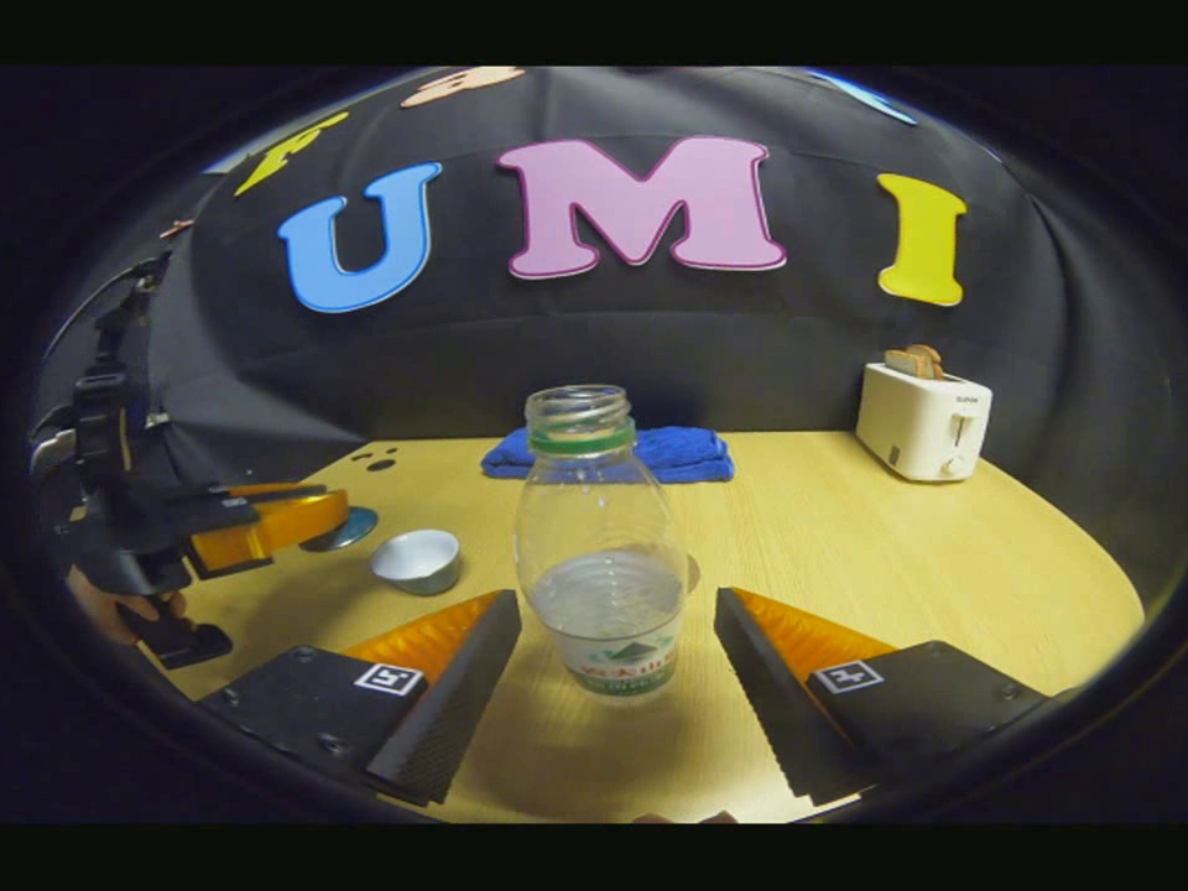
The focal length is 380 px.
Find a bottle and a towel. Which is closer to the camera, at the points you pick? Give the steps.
Bottle: at (600, 558), depth ≈ 12.9 cm
Towel: at (683, 453), depth ≈ 51.4 cm
Comparison: 12.9 < 51.4
Closer: bottle
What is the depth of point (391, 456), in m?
0.61
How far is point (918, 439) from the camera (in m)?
0.37
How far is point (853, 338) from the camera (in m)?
0.47
